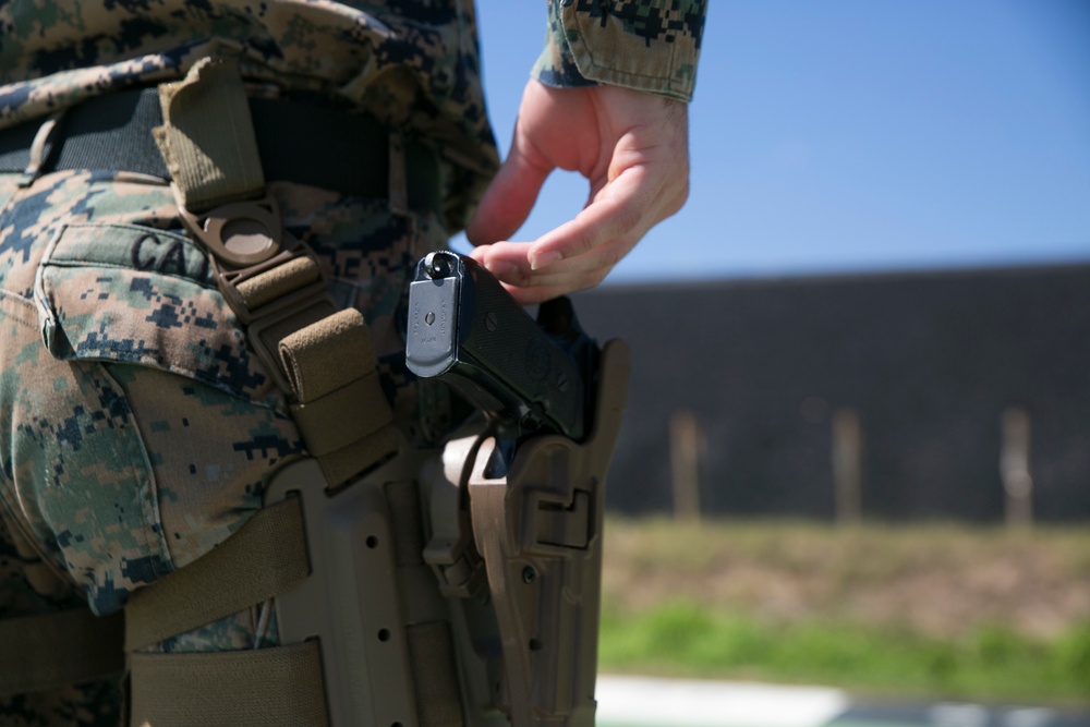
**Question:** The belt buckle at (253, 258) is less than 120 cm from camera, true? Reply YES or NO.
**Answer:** YES

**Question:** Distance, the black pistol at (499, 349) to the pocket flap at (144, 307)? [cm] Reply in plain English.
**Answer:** Best guess: 15.3 cm.

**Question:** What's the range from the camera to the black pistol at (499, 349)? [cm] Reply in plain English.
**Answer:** 76.7 cm from the camera.

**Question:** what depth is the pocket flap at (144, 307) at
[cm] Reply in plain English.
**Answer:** 74.6 cm or so.

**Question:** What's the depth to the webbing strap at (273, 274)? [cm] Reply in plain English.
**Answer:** Depth: 76.6 cm.

